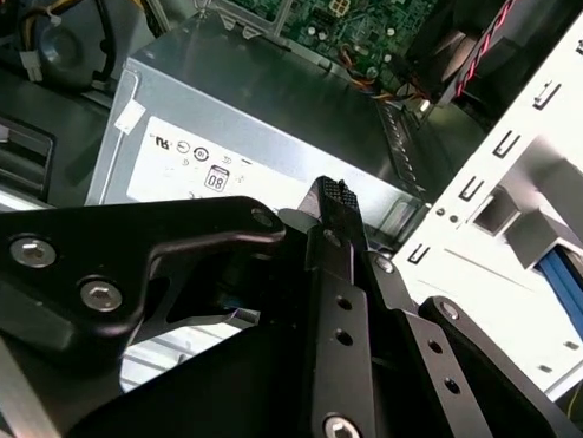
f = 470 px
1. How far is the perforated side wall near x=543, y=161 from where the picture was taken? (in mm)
From where the picture was taken, the perforated side wall near x=543, y=161 is about 360 millimeters away.
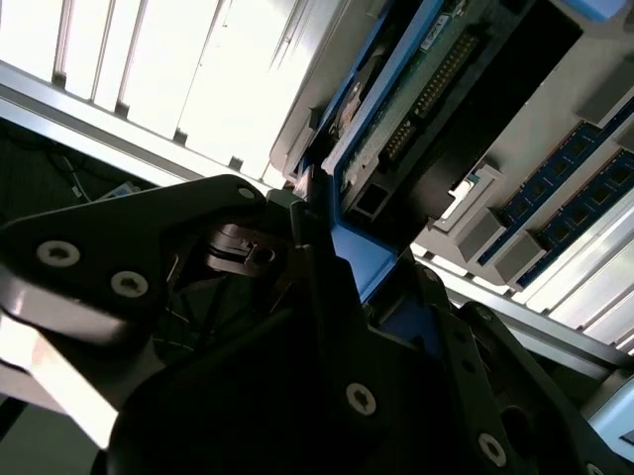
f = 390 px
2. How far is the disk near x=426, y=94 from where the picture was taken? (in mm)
From where the picture was taken, the disk near x=426, y=94 is about 110 millimeters away.
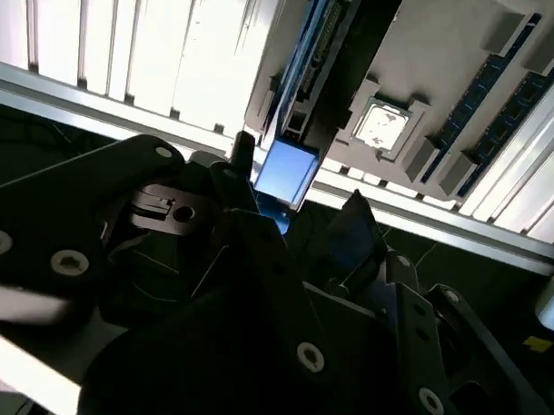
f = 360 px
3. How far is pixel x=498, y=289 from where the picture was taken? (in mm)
From where the picture was taken, pixel x=498, y=289 is about 1555 millimeters away.
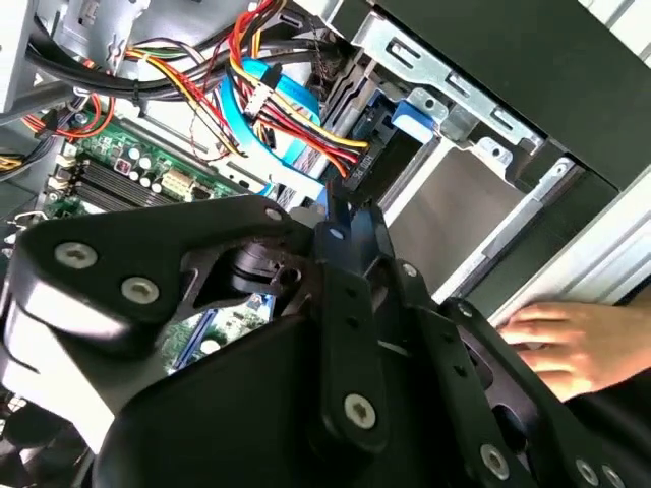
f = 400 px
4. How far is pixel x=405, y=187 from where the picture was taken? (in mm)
From where the picture was taken, pixel x=405, y=187 is about 177 millimeters away.
